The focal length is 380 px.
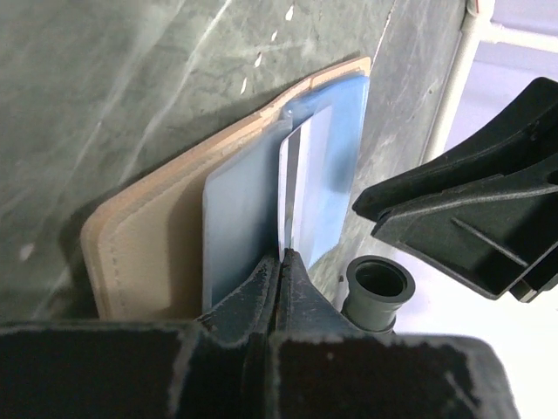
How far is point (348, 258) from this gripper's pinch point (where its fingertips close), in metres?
0.183

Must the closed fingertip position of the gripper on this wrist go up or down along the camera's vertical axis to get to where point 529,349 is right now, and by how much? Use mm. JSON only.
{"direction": "down", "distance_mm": 252}

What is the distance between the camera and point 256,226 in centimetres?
12.9

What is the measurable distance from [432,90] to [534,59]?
16.87 inches

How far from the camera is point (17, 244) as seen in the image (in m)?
0.065

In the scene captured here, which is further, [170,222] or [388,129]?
[388,129]

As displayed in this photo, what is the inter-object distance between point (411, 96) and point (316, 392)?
0.363m

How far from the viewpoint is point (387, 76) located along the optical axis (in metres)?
0.243

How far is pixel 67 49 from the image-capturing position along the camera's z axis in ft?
0.204

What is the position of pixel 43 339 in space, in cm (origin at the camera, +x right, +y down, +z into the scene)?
(-2.1, 1.1, 3.4)

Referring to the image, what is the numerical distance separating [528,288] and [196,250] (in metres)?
0.164

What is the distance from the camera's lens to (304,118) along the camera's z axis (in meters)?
0.144

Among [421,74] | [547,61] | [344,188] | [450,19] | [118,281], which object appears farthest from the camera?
[547,61]

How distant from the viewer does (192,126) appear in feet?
0.308

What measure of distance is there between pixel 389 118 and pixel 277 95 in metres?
0.191

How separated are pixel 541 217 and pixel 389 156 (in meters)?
0.180

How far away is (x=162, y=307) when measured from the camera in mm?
103

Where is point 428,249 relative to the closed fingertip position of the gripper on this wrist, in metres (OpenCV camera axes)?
(0.066, 0.000, 0.018)

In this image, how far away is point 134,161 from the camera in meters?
0.082

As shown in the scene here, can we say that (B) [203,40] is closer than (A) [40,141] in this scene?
No

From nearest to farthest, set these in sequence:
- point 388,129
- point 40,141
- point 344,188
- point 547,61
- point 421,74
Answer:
point 40,141 → point 344,188 → point 388,129 → point 421,74 → point 547,61

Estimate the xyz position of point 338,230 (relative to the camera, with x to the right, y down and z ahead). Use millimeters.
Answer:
(35, 12, 219)

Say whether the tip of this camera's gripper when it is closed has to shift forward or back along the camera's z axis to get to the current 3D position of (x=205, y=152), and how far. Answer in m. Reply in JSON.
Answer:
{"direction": "back", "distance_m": 0.050}

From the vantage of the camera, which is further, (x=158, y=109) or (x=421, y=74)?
(x=421, y=74)

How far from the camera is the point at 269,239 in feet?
0.463

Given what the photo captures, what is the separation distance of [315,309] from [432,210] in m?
0.091

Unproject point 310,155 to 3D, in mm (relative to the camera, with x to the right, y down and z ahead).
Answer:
(14, -23, 160)
